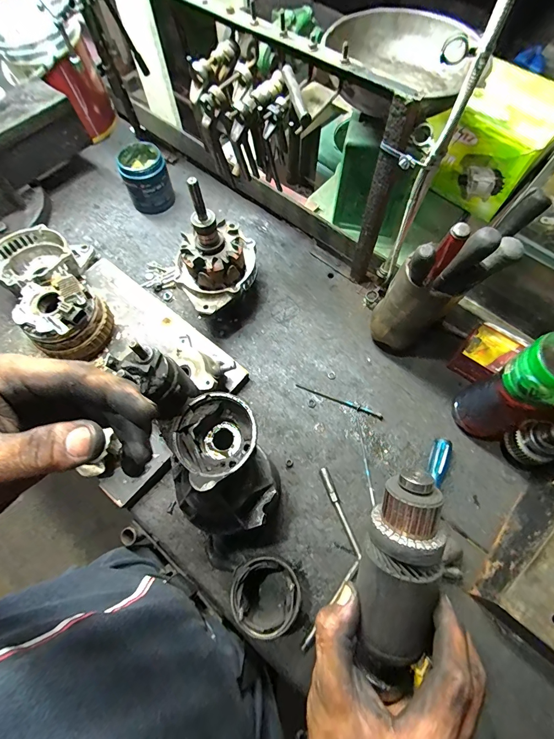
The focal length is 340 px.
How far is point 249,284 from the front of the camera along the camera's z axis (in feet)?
1.877

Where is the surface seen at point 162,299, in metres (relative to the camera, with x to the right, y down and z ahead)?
(-0.223, -0.137, 0.665)

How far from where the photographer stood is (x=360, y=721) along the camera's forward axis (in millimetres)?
203

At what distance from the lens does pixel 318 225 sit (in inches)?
26.95

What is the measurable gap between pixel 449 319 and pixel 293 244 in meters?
0.335

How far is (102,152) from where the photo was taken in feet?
2.709

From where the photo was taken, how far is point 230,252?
1.735 ft

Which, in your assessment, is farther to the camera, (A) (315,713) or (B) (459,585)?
(B) (459,585)

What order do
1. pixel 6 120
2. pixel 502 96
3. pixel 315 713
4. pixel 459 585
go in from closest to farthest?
pixel 315 713, pixel 459 585, pixel 6 120, pixel 502 96

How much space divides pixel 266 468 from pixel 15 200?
742 mm

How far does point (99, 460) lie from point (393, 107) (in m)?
0.569

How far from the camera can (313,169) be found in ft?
4.347

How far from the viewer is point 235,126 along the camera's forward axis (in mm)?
445

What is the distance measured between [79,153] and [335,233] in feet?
1.988

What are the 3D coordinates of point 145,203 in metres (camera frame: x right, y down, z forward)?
(-0.280, -0.352, 0.725)

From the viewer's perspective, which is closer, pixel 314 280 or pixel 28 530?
pixel 314 280

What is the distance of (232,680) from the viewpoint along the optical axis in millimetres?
353

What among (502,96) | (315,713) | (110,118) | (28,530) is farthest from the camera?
(28,530)

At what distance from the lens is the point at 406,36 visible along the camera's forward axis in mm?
586

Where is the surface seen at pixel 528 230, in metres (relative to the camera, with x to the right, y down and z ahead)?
(0.343, -0.190, 0.466)

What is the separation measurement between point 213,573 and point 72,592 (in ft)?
0.592

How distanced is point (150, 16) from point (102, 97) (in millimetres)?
193
